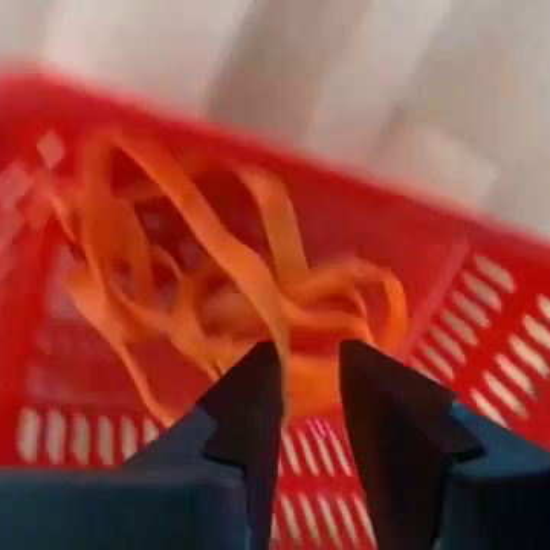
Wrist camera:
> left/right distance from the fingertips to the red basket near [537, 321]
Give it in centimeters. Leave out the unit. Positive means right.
6.9
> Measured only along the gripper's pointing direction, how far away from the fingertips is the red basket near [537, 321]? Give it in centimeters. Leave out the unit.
3.3
